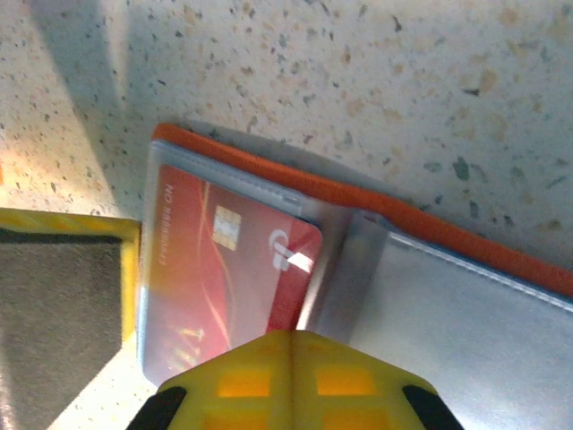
The nearer to the camera, of the open card holder at pixel [466, 332] and the red credit card at pixel [225, 270], is the open card holder.
Of the point at [52, 30] and the yellow-edged dark block at pixel [63, 305], the more remote from the camera is the point at [52, 30].
The point at [124, 311] lies at roughly 10.2 cm from the camera.
Between the point at [247, 107] and the point at [536, 356], the greater distance from the camera belongs to the point at [247, 107].
The camera sees the speckled table at pixel [358, 73] at a depth of 8.1 cm.
Measured from the camera, the farther of the point at [186, 361] and the point at [428, 141] is the point at [186, 361].
As far as I can tell, the point at [161, 289] is 11.8 cm from the camera.
